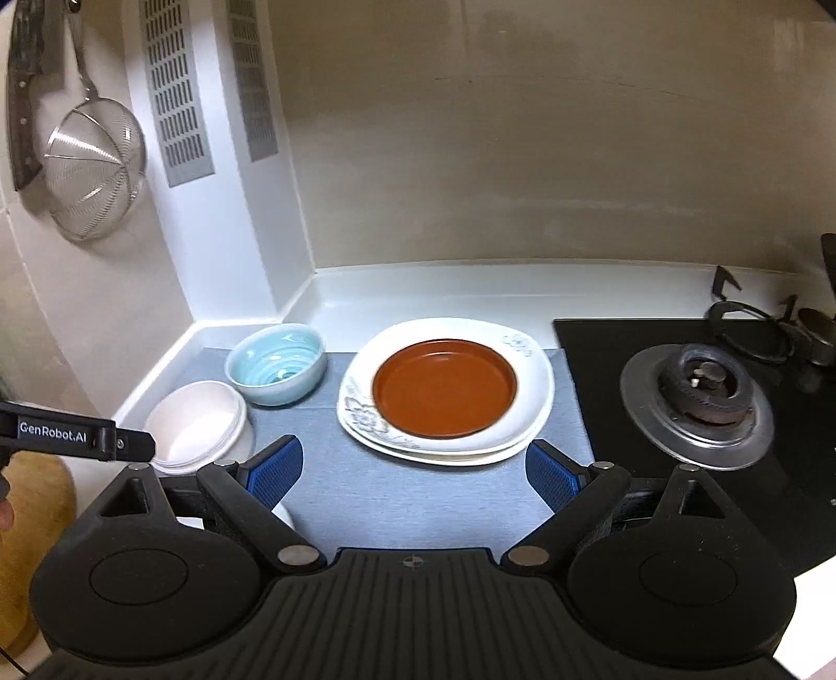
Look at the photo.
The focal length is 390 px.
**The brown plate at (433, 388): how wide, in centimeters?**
roughly 14.6 cm

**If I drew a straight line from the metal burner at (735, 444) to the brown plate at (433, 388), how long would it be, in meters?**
roughly 0.332 m

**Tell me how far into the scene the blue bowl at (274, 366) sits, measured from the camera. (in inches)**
roughly 18.6 in

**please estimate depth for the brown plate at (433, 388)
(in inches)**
roughly 15.9 in

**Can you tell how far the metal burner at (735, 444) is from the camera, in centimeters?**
roughly 28.7 cm

